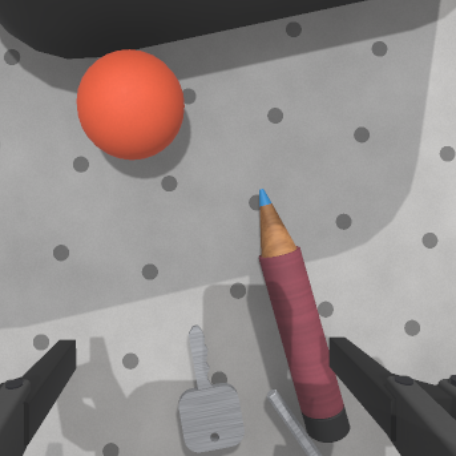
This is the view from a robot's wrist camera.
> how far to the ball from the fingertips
9.4 cm.
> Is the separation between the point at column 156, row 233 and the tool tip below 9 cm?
Yes.
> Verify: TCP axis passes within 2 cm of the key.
No.
